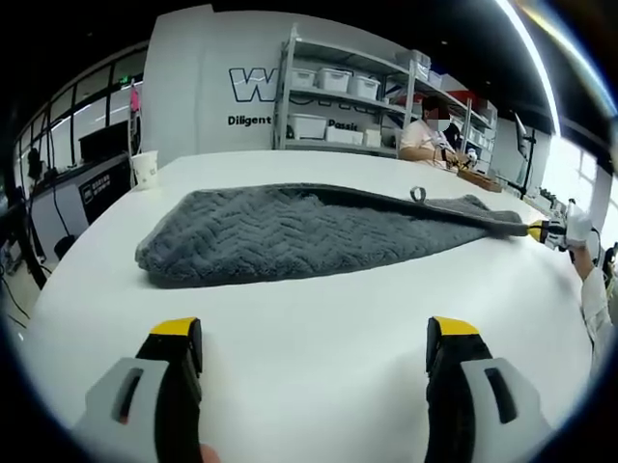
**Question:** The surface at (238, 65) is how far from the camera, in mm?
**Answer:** Approximately 1692 mm

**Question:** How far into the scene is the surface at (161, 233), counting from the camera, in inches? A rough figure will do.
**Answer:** Approximately 6 in

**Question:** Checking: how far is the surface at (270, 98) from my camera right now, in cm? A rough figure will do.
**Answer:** Approximately 208 cm

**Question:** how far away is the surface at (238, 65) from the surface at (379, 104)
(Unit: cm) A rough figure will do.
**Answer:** Approximately 175 cm

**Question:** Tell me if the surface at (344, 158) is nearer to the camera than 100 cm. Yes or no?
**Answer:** Yes

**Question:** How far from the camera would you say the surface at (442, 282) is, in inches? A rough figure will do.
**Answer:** Approximately 7 in

